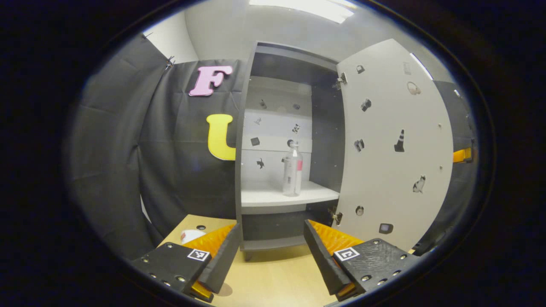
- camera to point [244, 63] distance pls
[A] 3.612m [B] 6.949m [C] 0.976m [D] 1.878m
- [C] 0.976m
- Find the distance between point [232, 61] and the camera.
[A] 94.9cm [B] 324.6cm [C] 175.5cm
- [A] 94.9cm
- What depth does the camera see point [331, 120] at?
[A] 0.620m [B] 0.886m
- [A] 0.620m
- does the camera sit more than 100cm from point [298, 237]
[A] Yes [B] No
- [B] No
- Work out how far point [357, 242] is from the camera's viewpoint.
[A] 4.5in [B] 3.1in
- [B] 3.1in
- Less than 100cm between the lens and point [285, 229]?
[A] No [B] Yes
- [B] Yes
